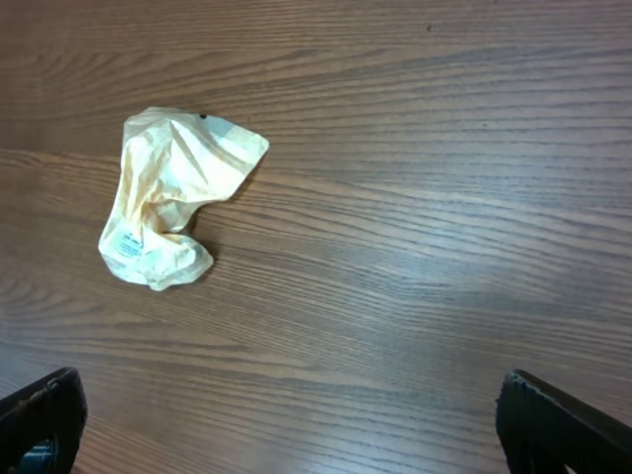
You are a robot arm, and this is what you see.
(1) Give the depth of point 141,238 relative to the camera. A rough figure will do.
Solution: 38 centimeters
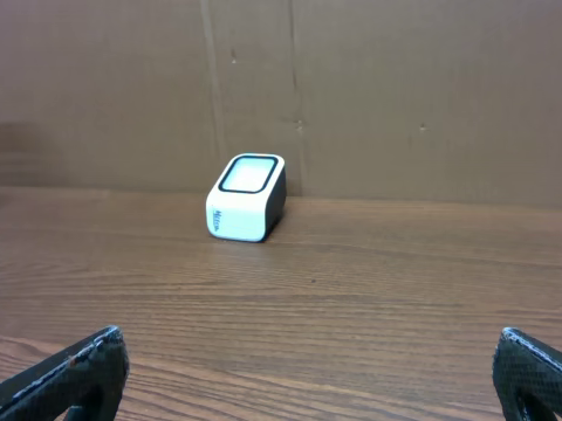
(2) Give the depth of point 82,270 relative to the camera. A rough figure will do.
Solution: 50 centimeters
